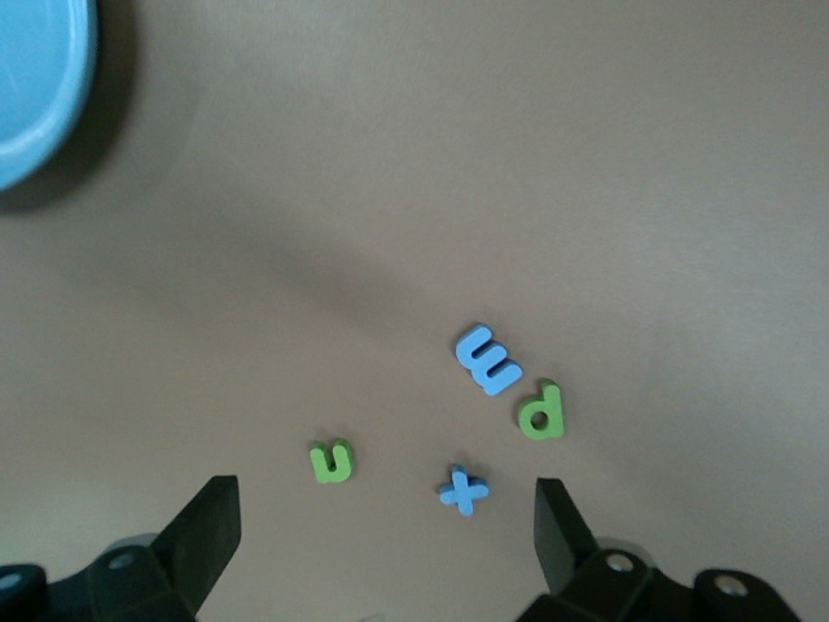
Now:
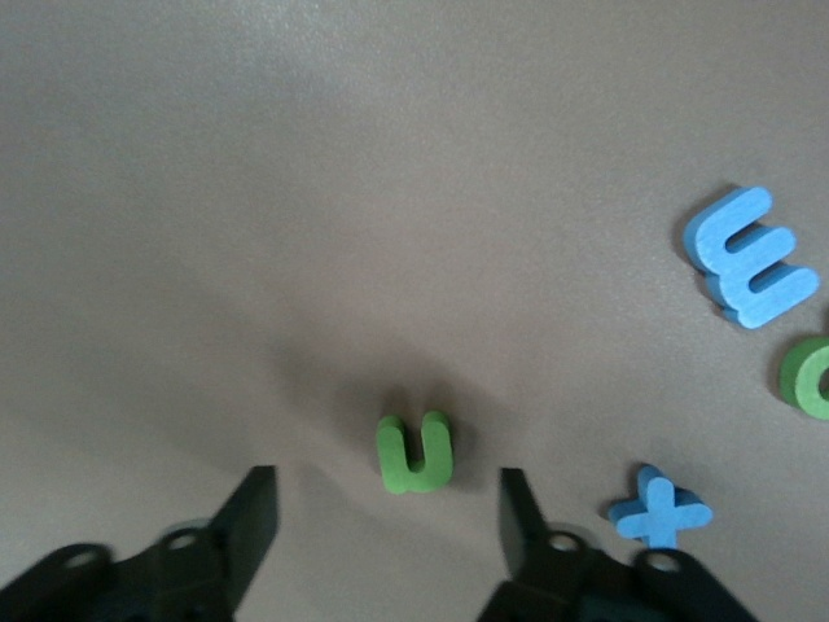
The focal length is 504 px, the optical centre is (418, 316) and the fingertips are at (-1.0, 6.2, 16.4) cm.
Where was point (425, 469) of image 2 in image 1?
[337, 470]
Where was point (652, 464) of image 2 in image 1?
[458, 464]
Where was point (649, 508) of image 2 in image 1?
[455, 487]
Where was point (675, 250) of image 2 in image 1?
[451, 357]
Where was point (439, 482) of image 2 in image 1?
[345, 477]
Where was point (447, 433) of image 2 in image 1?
[345, 451]
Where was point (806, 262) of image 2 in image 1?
[513, 362]
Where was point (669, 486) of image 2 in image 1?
[463, 476]
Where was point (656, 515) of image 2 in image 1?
[459, 491]
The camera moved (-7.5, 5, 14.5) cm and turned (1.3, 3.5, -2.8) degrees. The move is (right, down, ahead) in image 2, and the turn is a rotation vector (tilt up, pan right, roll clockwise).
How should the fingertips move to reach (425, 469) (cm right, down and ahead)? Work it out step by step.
Match in image 1: (337, 470)
Lens distortion: small
With the camera's turn undone = (337, 470) rotated by (-1.3, -3.5, 2.8) degrees = (296, 480)
Disparity in x = 296 - 425 = -129 px
Pixels from centre = 296 - 418 = -122 px
Depth = (focal length · move right - pixels from centre · move ahead) / disparity = (504 · (-7.5) - (-122) · 14.5) / (-129) = (-3780 - (-1769)) / (-129) = -2011 / (-129) = 15.6 cm
Right of the camera = (x - centre x) · depth / focal length = (425 - 418) · 15.6 / 504 = 0.2 cm
Down from the camera = (y - centre y) · depth / focal length = (469 - 316) · 15.6 / 504 = 4.7 cm
From the fingertips = (right, down, depth) - fingertips = (0.2, 4.7, 15.6) - (-1.0, 6.2, 16.4) = (1.2, -1.5, -0.8) cm
Is that point where the fingertips would close? maybe
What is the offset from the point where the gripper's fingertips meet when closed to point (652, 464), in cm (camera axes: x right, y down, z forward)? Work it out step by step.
Match in image 1: (458, 464)
Lens distortion: small
With the camera's turn undone = (458, 464) rotated by (-1.3, -3.5, 2.8) degrees = (420, 477)
Disparity in x = 420 - 652 = -232 px
Pixels from centre = 420 - 418 = 2 px
Depth = (focal length · move right - pixels from centre · move ahead) / disparity = (504 · (-7.5) - 2 · 14.5) / (-232) = (-3780 - 29) / (-232) = -3809 / (-232) = 16.4 cm
Right of the camera = (x - centre x) · depth / focal length = (652 - 418) · 16.4 / 504 = 7.6 cm
Down from the camera = (y - centre y) · depth / focal length = (464 - 316) · 16.4 / 504 = 4.8 cm
From the fingertips = (right, down, depth) - fingertips = (7.6, 4.8, 16.4) - (-1.0, 6.2, 16.4) = (8.6, -1.4, 0.0) cm
Is that point where the fingertips would close? no
